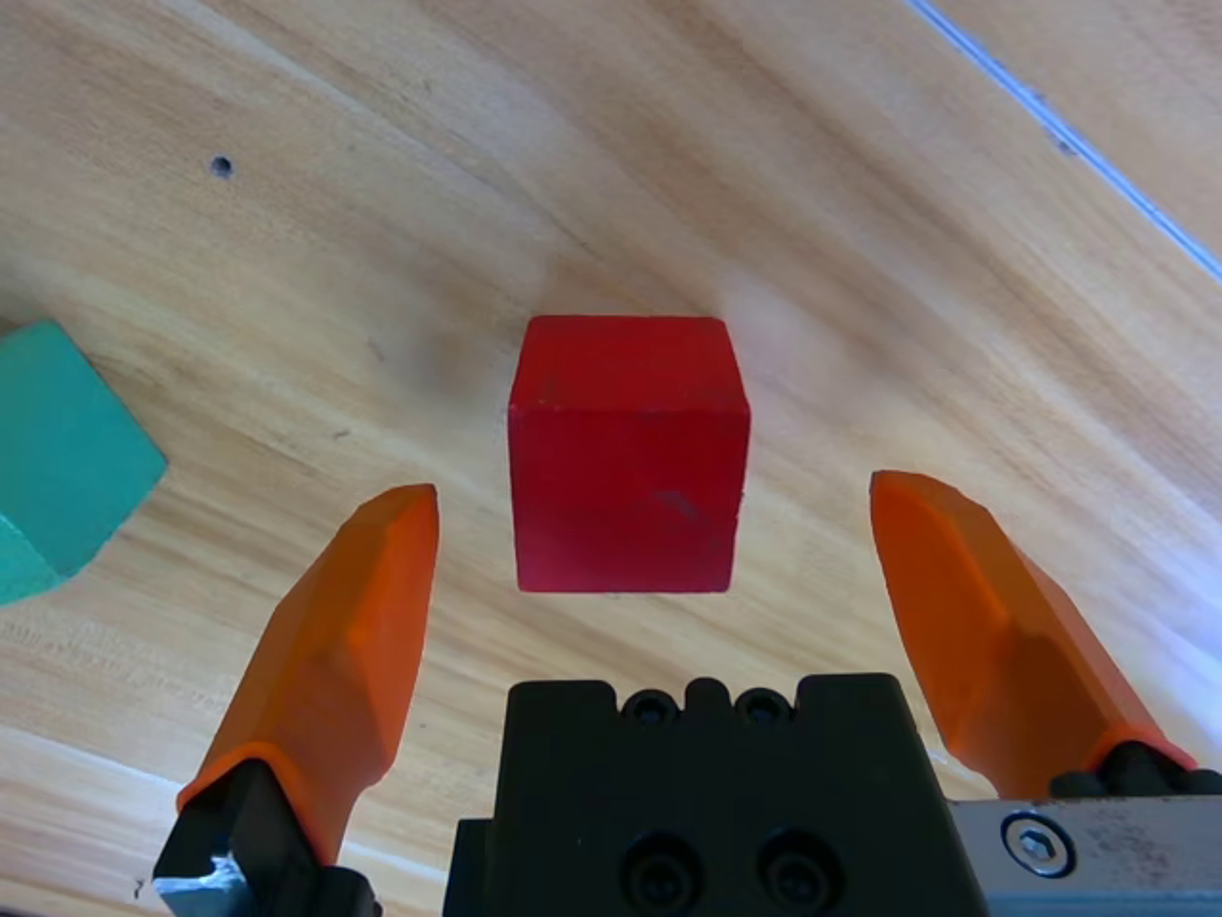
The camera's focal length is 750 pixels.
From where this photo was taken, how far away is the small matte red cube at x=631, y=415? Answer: 122 millimeters
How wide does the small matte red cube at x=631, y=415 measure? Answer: 39 millimeters
